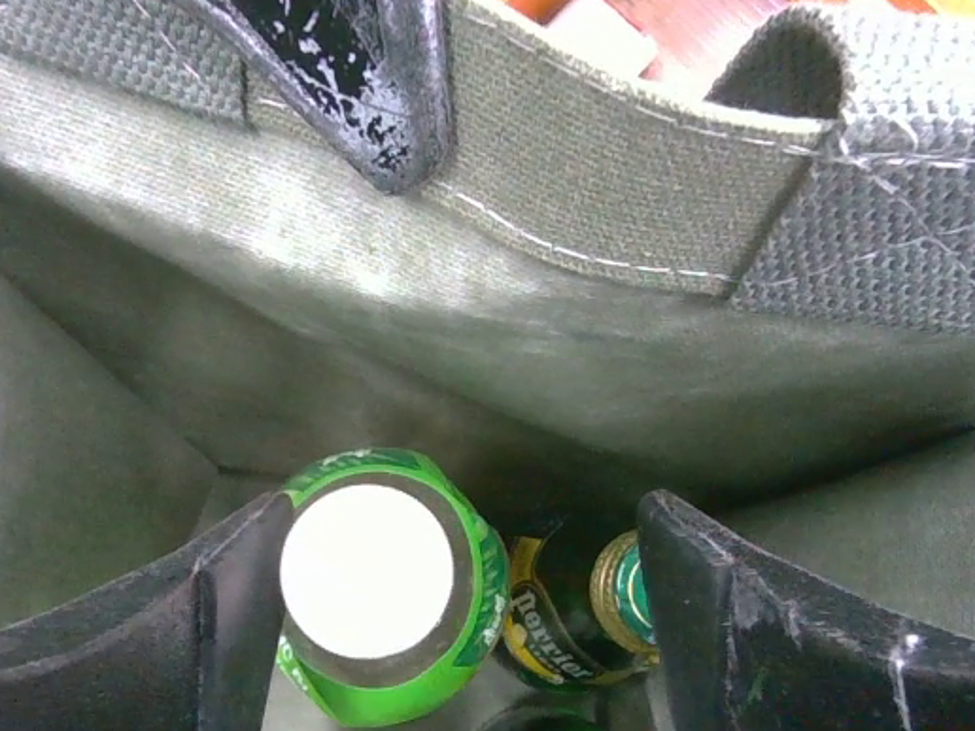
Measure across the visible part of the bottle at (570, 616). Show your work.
True span ≈ 5.1 cm
Endpoints: (554, 529), (584, 688)
Span in the image = √((584 − 554)² + (688 − 529)²) = 162 px
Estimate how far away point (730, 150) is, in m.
0.08
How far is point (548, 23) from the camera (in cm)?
40.2
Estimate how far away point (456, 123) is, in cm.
9.2
